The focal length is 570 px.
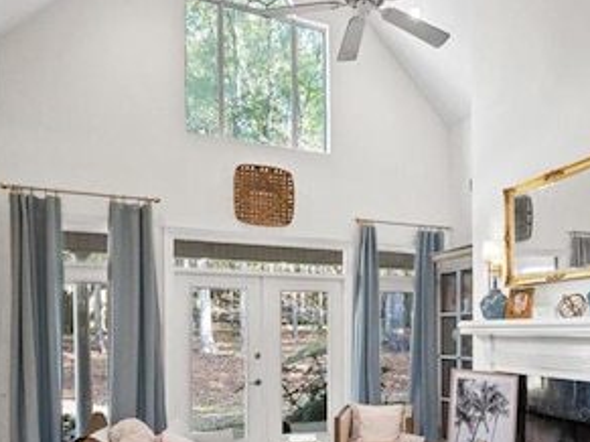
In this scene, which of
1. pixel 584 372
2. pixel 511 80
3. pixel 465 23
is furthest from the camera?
pixel 465 23

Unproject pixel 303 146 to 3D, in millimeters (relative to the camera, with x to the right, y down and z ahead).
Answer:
(130, -721, 5976)

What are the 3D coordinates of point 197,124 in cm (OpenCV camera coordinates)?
(-85, -86, 574)

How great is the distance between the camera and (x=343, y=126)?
6081mm

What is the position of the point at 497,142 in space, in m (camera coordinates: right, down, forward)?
(1.68, -0.64, 4.57)

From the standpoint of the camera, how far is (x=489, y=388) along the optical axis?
401cm

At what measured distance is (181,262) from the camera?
551cm

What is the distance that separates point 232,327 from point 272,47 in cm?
284

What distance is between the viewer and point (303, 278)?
230 inches

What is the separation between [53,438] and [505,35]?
487 centimetres

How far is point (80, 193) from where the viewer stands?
206 inches

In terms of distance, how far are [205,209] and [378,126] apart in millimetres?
2041

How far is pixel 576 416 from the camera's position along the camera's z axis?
11.1ft

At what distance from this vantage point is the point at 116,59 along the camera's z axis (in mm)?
5564

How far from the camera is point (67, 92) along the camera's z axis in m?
5.38

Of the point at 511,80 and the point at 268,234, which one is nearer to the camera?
the point at 511,80

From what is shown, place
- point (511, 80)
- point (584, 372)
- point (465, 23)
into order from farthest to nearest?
point (465, 23)
point (511, 80)
point (584, 372)

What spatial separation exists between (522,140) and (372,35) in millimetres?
2542

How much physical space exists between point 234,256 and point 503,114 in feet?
9.20

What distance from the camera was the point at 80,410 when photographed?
16.4 feet

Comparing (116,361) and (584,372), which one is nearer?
(584,372)

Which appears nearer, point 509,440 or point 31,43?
point 509,440

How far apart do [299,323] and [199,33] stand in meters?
2.93
